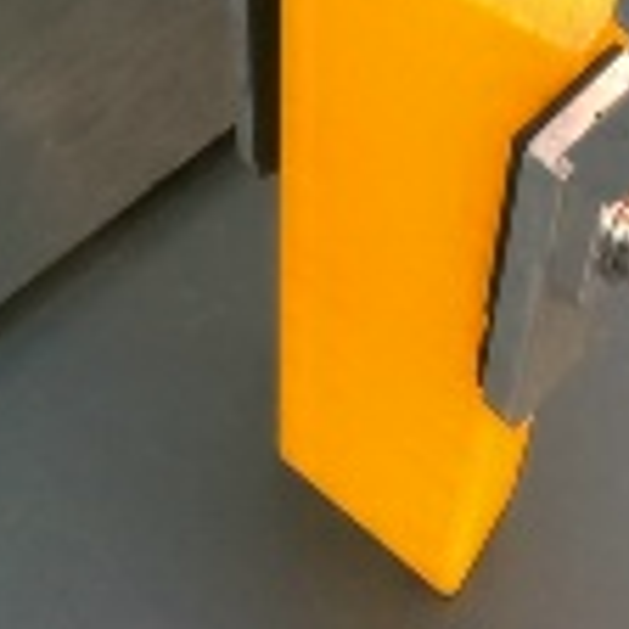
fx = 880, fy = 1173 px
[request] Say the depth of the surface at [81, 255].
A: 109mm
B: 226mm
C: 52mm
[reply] B: 226mm
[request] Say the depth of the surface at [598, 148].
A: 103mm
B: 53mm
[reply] A: 103mm
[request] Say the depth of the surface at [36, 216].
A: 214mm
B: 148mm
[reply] A: 214mm
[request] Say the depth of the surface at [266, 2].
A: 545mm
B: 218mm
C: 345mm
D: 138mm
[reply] D: 138mm
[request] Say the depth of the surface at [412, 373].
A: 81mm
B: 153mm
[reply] B: 153mm
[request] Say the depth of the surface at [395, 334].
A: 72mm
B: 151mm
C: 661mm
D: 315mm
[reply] B: 151mm
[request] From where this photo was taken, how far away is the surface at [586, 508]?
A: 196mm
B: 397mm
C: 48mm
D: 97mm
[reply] A: 196mm
